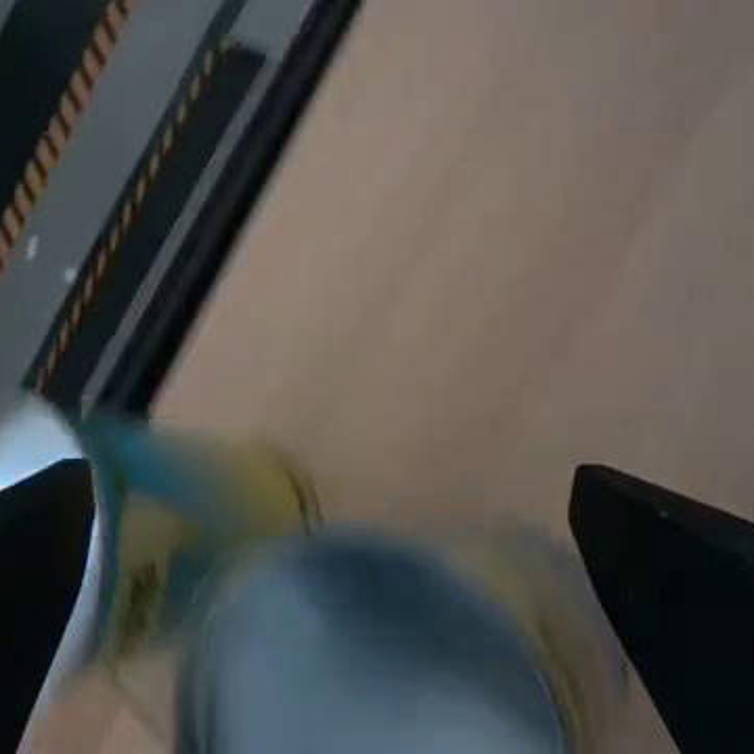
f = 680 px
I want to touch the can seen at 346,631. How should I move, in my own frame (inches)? 0.0 inches to the left, then 0.8 inches down, then 0.3 inches back.
